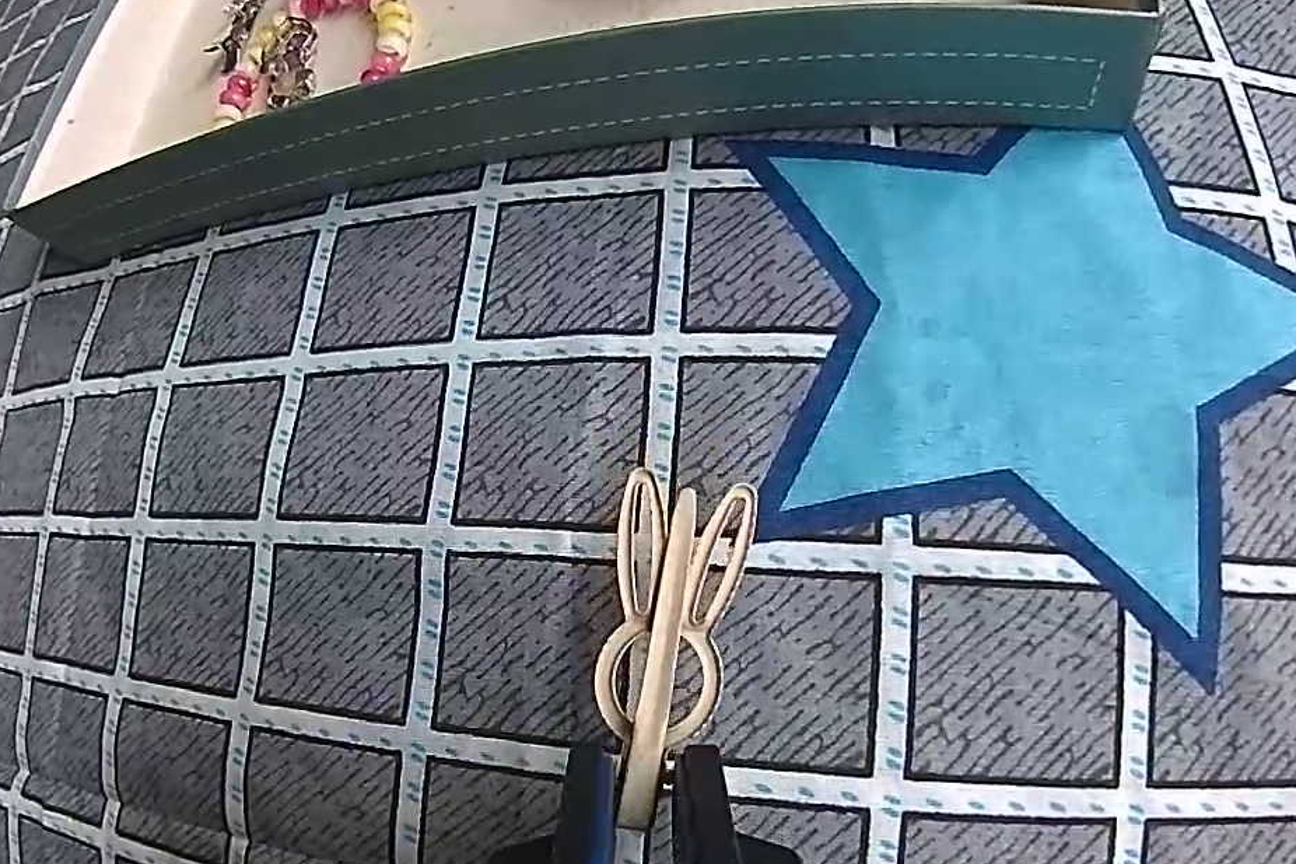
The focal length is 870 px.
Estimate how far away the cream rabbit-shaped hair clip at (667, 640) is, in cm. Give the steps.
Actual size ≈ 5.4 cm
Edges: (638, 829), (692, 488)
Apparent size = √((692 - 638)² + (829 - 488)²) = 345 px
Distance from the camera = focal length · actual size / apparent size = 870 · 5.4 / 345 = 13.6 cm
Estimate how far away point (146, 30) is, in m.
0.222
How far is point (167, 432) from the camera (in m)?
0.189
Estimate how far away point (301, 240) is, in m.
0.191
